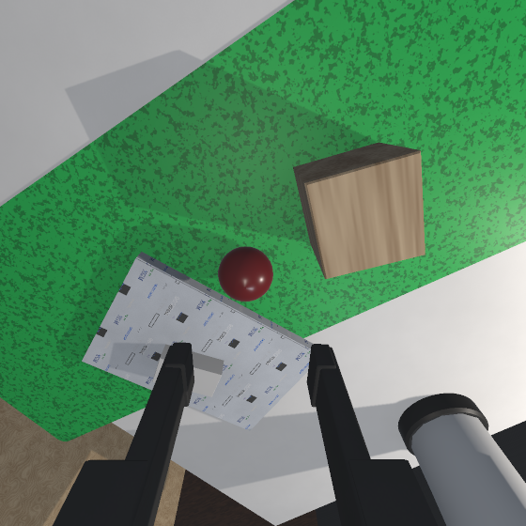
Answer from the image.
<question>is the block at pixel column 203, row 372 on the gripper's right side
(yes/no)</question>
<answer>no</answer>
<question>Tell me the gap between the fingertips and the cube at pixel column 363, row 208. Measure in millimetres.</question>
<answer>around 104 mm</answer>
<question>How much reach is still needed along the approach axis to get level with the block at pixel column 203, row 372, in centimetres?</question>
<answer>around 8.7 cm</answer>
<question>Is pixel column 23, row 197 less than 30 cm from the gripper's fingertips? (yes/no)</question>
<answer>yes</answer>
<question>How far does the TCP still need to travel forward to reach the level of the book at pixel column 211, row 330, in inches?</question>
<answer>around 4.1 in</answer>
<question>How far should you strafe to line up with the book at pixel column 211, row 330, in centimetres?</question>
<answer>3.8 cm to the left</answer>
